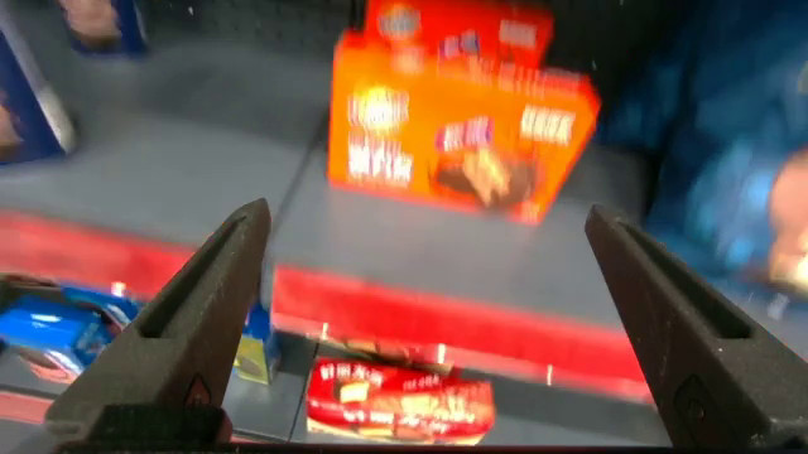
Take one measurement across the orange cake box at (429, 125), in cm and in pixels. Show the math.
Physical size ~ 18.1 cm
Edge pixels: (330, 107), (580, 153)
Apparent size = sqrt((580 - 330)**2 + (153 - 107)**2) = 254 px
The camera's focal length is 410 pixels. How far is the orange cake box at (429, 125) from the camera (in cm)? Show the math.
Depth = focal length * physical size / apparent size = 410 * 18.1 / 254 = 29.2 cm
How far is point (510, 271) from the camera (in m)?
0.305
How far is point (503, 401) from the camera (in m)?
0.710
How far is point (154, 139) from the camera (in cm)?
34.5
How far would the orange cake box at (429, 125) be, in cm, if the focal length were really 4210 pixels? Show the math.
Depth = focal length * physical size / apparent size = 4210 * 18.1 / 254 = 300.0 cm
